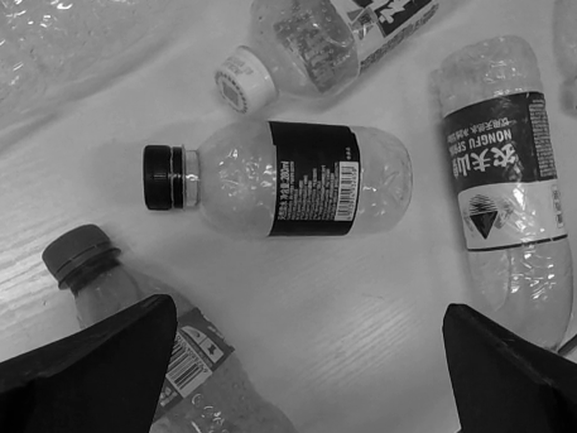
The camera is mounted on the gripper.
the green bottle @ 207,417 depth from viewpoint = 210 mm
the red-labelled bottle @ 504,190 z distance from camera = 289 mm
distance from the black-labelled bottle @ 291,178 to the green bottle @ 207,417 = 113 mm
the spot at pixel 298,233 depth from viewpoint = 253 mm
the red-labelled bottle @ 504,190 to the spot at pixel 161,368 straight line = 229 mm
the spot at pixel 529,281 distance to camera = 289 mm
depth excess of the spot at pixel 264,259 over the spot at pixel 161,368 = 148 mm
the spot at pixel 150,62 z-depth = 281 mm
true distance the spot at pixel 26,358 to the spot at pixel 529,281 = 276 mm
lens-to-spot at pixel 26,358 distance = 96 mm
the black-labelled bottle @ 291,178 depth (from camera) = 236 mm
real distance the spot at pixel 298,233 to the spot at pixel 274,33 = 99 mm
